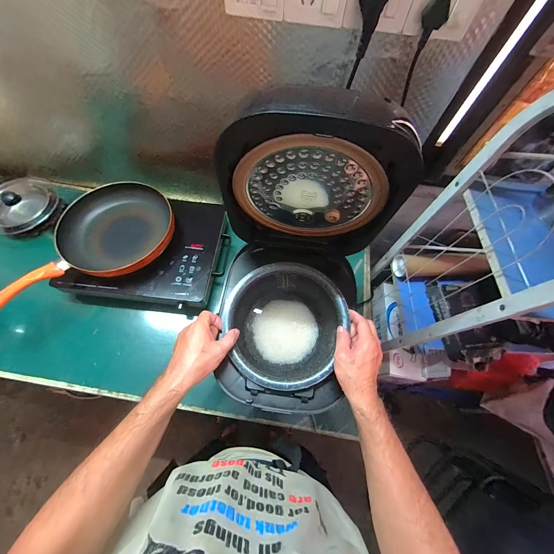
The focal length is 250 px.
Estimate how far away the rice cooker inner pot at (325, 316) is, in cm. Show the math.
Endpoints: (222, 323), (350, 323)
Actual size: about 26.4 cm
Apparent size = 350 - 222 = 128 px
Distance = focal length * actual size / apparent size = 250 * 26.4 / 128 = 51.6 cm
